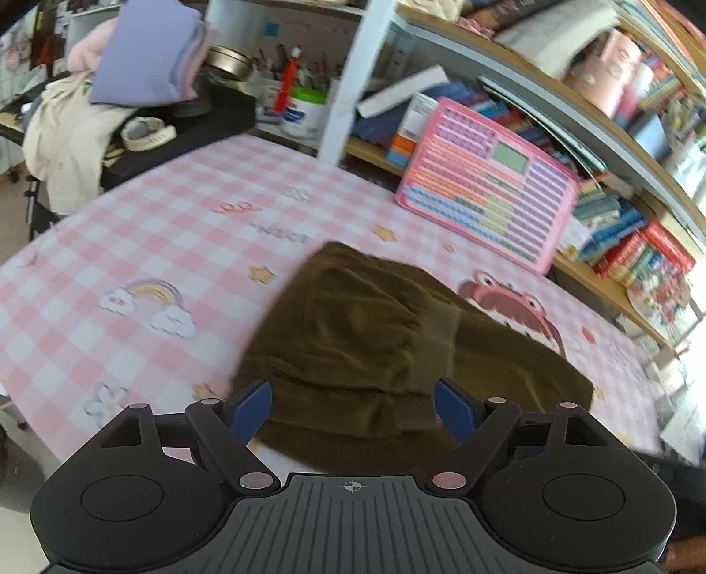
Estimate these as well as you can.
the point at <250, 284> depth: 30.9 cm
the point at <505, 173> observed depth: 49.8 cm
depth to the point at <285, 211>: 41.4 cm
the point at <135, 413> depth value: 8.0 cm
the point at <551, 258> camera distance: 53.2 cm
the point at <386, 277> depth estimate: 28.7 cm
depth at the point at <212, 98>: 50.6 cm
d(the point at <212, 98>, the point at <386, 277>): 53.2 cm
